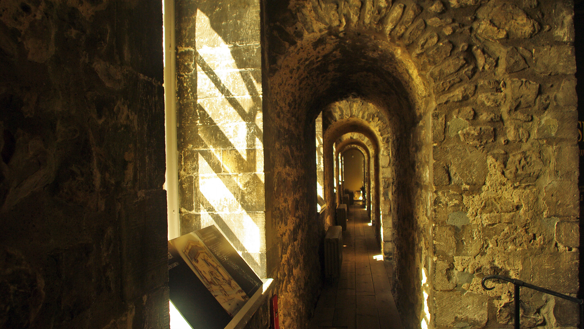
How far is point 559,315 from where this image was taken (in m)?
2.50

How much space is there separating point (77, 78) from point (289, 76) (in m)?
2.41

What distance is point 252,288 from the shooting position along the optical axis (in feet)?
7.18

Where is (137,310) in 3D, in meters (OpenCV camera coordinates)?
(-0.45, 0.43, 1.03)

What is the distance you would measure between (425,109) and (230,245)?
1.82 meters

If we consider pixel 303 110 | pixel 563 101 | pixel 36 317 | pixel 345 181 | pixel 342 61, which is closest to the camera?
pixel 36 317

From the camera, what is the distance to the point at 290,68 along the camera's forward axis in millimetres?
3028

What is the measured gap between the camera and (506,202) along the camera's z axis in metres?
2.55

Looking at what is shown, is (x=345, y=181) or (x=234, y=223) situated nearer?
(x=234, y=223)

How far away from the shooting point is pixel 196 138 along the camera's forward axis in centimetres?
258

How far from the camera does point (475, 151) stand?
8.44 feet

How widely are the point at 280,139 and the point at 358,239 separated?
6.93 metres

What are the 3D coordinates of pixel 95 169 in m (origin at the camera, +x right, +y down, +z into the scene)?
(-0.49, 0.01, 0.88)

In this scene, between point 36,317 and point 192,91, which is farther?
point 192,91

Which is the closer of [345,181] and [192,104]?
[192,104]

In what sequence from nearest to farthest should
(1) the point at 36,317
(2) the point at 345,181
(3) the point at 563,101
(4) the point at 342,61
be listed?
1. (1) the point at 36,317
2. (3) the point at 563,101
3. (4) the point at 342,61
4. (2) the point at 345,181

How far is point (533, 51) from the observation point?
250cm

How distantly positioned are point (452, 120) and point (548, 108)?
2.02 ft

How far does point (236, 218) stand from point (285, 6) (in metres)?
1.62

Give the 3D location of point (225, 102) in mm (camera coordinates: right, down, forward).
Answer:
(-479, -446, 2557)

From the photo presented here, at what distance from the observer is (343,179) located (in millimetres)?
19165

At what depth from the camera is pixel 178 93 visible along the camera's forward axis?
260cm

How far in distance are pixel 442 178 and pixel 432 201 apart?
0.18 meters
